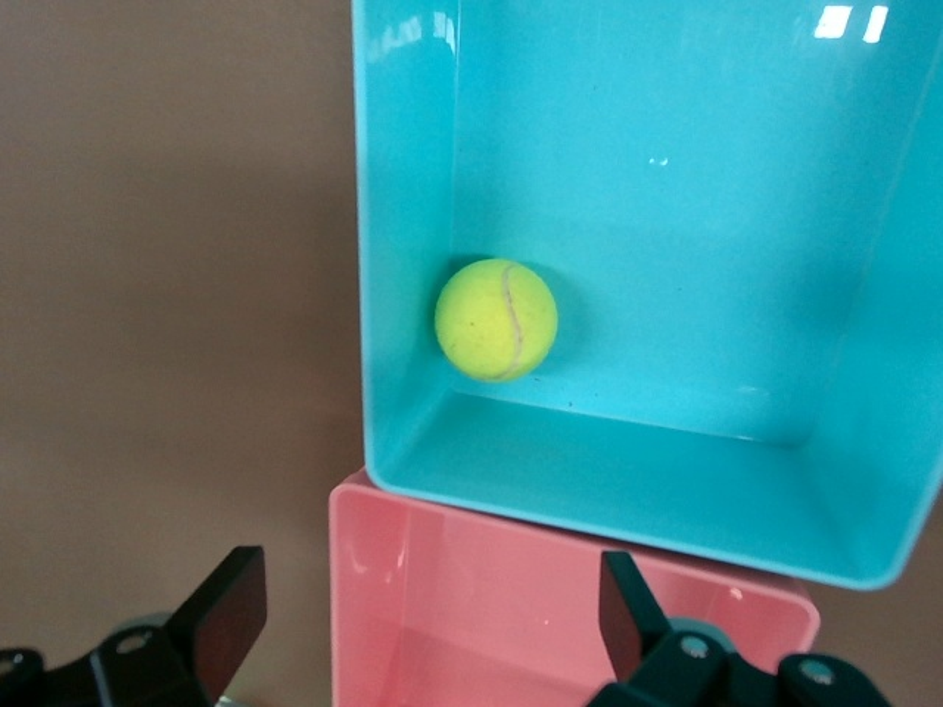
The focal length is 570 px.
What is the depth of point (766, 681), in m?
0.10
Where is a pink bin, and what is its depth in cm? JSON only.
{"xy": [463, 610], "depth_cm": 41.6}
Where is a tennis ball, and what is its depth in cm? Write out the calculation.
Position in the image: (495, 308)
Endpoints: (435, 320), (556, 320)
Size in pixels = 556 - 435 = 121 px
Physical size ≈ 6.1 cm
Depth = focal length · physical size / size in pixels = 570 · 6.1 / 121 = 28.7 cm
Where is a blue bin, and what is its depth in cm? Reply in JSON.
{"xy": [715, 173], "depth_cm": 26.8}
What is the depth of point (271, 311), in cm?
36.2
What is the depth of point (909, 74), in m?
0.24
